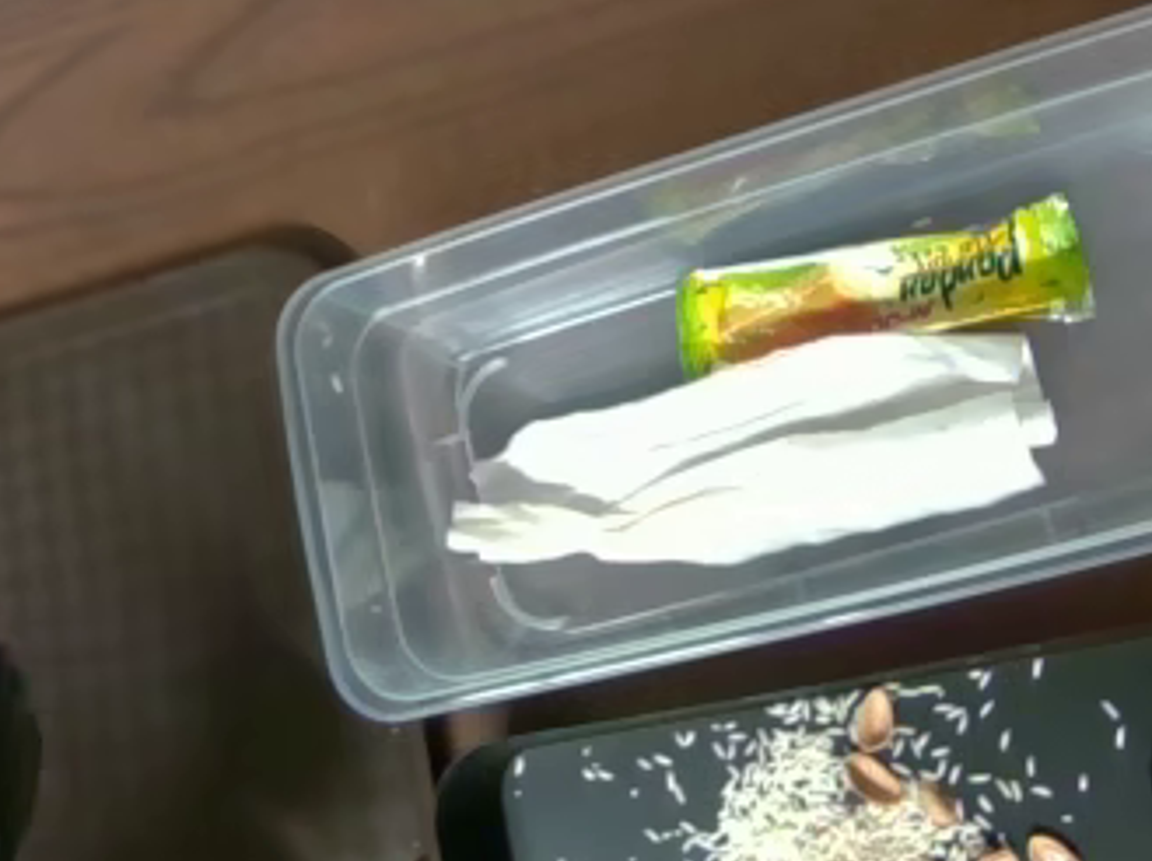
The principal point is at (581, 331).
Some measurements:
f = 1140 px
- x, y, z in m of the yellow-green wrapper relative to the camera (x right, y down, z forward)?
= (0.097, -0.014, 0.368)
